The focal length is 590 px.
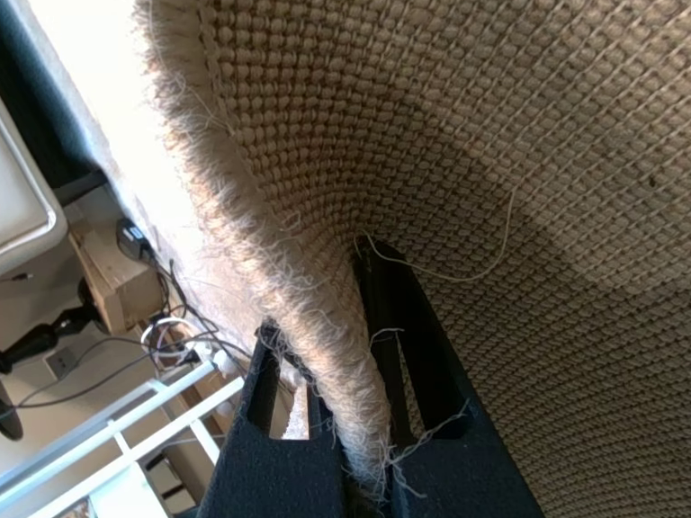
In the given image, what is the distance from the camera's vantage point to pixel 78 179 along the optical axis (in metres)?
1.328

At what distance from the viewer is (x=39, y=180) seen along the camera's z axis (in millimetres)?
1164

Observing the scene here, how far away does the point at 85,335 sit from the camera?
1826mm

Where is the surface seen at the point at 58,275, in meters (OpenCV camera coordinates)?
(-0.932, 0.054, 1.815)

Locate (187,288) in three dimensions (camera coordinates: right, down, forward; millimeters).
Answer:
(-327, 62, 1182)

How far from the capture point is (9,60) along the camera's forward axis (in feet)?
4.736

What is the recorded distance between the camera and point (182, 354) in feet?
4.533

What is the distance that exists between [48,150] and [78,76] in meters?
0.523

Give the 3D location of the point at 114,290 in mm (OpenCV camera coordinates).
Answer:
(-534, 73, 1306)

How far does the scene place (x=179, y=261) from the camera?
112.4 cm

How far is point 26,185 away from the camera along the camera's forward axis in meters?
1.151

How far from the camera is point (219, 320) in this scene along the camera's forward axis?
1.088m

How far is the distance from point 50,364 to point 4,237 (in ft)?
2.847

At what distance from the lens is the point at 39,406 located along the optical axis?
5.715 feet
